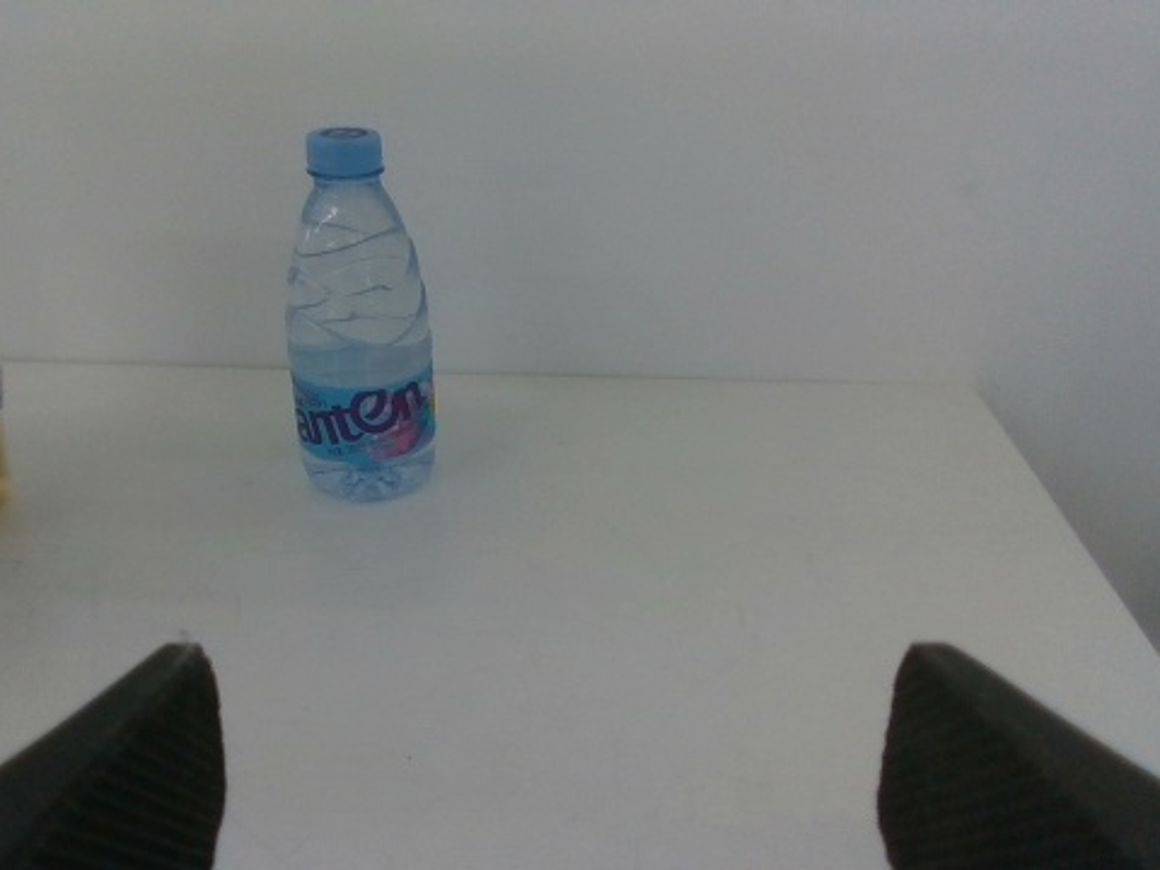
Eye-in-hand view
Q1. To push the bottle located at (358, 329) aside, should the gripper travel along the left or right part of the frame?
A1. left

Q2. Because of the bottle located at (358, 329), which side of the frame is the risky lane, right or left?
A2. left

